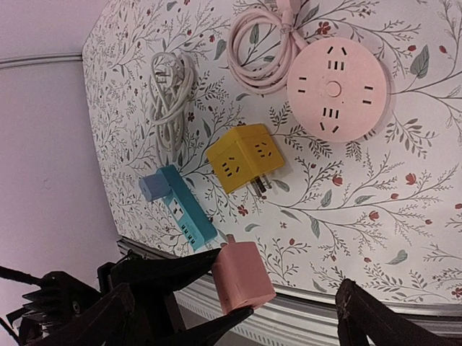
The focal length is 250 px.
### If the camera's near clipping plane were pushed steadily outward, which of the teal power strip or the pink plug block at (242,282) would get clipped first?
the pink plug block

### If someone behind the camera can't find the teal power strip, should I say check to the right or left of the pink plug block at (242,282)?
left

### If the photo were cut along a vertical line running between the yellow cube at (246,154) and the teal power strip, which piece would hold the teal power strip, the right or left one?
left

